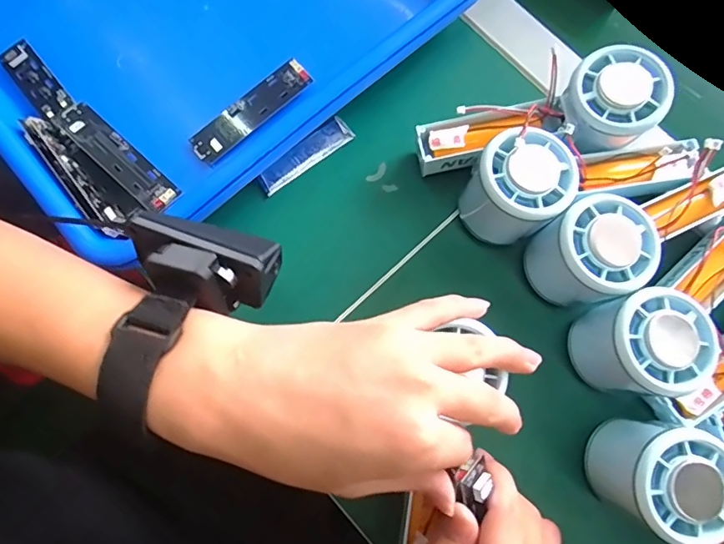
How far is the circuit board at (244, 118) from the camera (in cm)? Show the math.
Edges: (196, 155), (303, 67)
Physical size ~ 9.4 cm
Size in the image = sqrt((303 - 196)**2 + (155 - 67)**2) = 139 px
Focal length ~ 490 px
Depth = focal length * physical size / size in the image = 490 * 9.4 / 139 = 33.1 cm
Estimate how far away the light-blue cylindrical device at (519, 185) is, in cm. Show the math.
Edges: (461, 194), (577, 194)
Physical size ~ 7.4 cm
Size in the image = 577 - 461 = 116 px
Depth = focal length * physical size / size in the image = 490 * 7.4 / 116 = 31.3 cm
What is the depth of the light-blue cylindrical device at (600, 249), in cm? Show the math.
Edges: (524, 252), (661, 251)
Physical size ~ 8.3 cm
Size in the image = sqrt((661 - 524)**2 + (252 - 251)**2) = 137 px
Depth = focal length * physical size / size in the image = 490 * 8.3 / 137 = 29.7 cm
